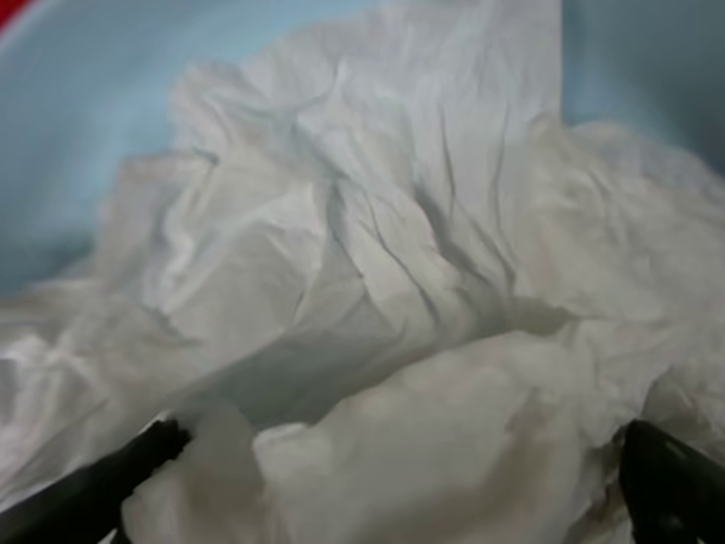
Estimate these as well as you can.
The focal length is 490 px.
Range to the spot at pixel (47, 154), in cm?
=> 9.7 cm
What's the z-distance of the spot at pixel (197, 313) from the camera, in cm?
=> 9.8 cm
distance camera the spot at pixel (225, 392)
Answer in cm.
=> 10.0 cm
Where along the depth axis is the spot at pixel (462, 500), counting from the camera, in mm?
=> 79 mm
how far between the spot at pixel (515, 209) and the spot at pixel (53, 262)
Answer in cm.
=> 9.3 cm
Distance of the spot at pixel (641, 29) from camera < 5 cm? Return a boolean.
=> false
